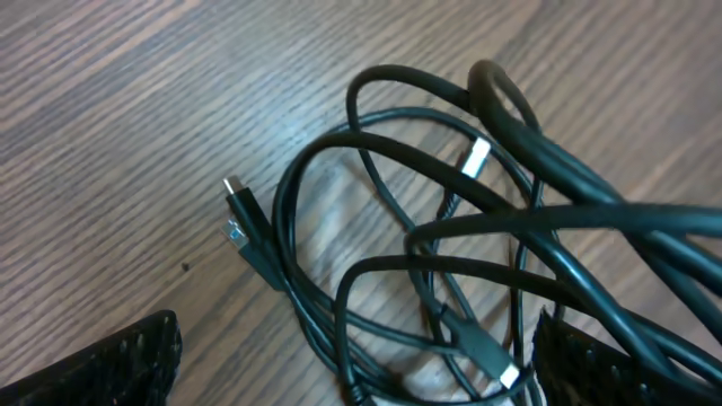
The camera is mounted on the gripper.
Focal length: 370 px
Find which of the surface at (160, 390) and the silver-tipped plug at (475, 156) lies farther from the camera. Answer in a sentence. Answer "can't see it" if you can't see it.

The farther one is the silver-tipped plug at (475, 156).

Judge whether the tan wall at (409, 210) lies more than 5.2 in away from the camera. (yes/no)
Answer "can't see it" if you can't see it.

can't see it

Locate a dark plug and estimate the distance from the camera (inches). Answer "can't see it" if you can't see it.

(234, 188), 6.5 in

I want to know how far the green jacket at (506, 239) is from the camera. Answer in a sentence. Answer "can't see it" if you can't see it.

can't see it

